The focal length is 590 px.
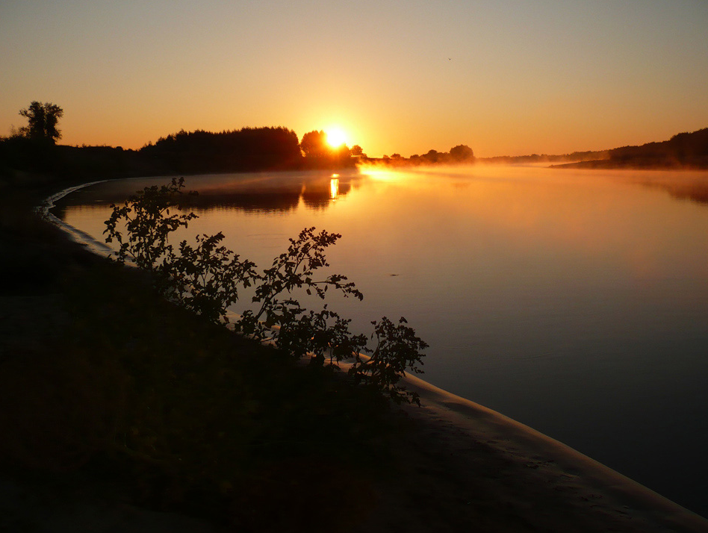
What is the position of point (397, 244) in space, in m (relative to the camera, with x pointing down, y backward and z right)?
(-0.64, -16.98, 1.27)

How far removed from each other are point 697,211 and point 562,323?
21.3m

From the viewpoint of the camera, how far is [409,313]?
9.40 meters

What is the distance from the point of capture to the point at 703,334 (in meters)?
8.29

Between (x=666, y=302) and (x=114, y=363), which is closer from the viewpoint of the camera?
(x=114, y=363)

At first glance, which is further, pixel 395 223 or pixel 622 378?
pixel 395 223

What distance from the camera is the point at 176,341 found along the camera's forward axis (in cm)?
620

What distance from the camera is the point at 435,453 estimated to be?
4645 millimetres

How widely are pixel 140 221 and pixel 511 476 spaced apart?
19.8ft

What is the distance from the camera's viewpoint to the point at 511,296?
10413 millimetres

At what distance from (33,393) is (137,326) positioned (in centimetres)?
251

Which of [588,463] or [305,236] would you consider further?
[305,236]

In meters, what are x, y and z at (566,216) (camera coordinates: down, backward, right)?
(-2.05, -24.06, 8.76)

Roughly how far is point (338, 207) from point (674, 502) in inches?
1037

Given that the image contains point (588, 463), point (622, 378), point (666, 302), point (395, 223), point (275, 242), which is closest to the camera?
point (588, 463)

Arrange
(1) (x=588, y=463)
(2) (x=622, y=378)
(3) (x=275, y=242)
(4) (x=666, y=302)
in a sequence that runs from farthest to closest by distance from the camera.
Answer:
(3) (x=275, y=242)
(4) (x=666, y=302)
(2) (x=622, y=378)
(1) (x=588, y=463)

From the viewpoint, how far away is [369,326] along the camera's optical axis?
8.73 metres

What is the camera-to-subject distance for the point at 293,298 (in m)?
10.4

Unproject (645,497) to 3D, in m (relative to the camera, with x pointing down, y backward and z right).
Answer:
(1.69, -4.26, 2.13)

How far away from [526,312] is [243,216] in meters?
17.7

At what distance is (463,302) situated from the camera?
1002 cm

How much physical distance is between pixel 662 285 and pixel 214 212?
20577 mm

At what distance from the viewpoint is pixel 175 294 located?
7.73 meters
